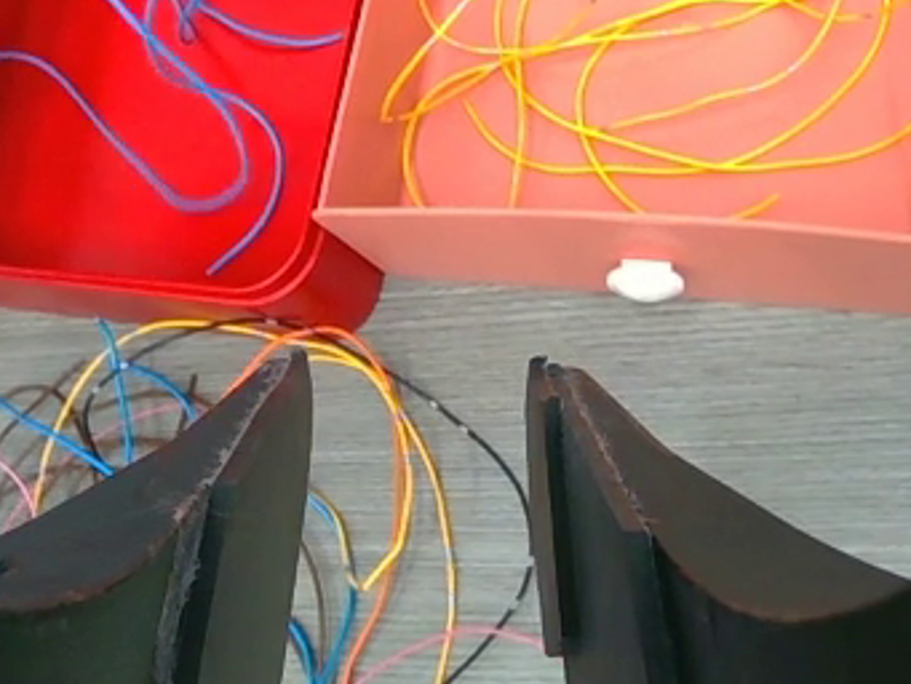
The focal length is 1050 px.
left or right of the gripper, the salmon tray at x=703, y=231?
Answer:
right
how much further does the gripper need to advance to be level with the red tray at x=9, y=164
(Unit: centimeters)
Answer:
21.8 centimeters
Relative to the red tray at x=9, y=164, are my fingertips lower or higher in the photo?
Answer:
lower
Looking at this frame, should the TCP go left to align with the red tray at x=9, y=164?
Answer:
yes
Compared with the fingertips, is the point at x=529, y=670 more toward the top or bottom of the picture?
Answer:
bottom
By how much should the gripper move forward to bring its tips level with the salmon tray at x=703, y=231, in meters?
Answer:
0.094 meters
